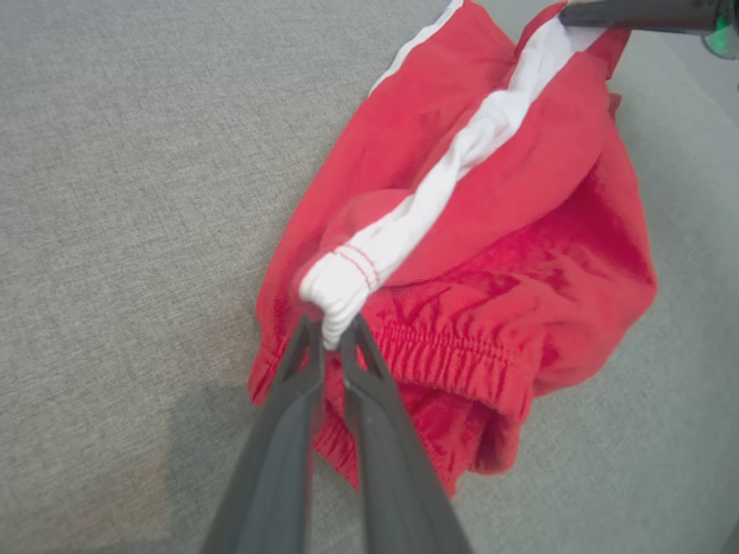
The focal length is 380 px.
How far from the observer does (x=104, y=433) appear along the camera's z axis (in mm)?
108

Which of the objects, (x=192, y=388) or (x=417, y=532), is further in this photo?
(x=192, y=388)

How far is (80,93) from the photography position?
0.150m

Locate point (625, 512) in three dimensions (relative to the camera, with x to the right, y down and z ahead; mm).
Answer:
(134, 124, 195)

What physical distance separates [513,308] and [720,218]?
13.22 inches

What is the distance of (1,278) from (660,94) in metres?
0.459

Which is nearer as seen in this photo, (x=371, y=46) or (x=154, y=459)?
(x=154, y=459)

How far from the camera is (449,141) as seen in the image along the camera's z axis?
6.44 inches

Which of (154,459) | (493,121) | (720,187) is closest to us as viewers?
(154,459)

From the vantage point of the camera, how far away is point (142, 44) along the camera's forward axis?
0.174 m

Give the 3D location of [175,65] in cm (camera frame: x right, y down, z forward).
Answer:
(-9.3, -10.2, 17.5)

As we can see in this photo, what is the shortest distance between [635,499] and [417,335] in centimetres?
18.4

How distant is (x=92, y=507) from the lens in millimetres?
100

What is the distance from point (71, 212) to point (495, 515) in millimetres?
209

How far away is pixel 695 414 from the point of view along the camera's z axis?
247mm

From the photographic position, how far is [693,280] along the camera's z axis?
29.0cm

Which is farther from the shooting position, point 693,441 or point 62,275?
point 693,441

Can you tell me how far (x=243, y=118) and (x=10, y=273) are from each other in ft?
0.375

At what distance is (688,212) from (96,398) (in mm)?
406

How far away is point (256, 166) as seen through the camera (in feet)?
0.550

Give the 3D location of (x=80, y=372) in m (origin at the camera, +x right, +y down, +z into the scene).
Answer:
(-0.093, 0.030, 0.111)

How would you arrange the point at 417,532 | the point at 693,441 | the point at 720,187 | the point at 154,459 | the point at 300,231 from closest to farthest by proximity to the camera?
the point at 417,532
the point at 154,459
the point at 300,231
the point at 693,441
the point at 720,187

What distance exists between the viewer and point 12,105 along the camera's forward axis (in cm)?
13.6
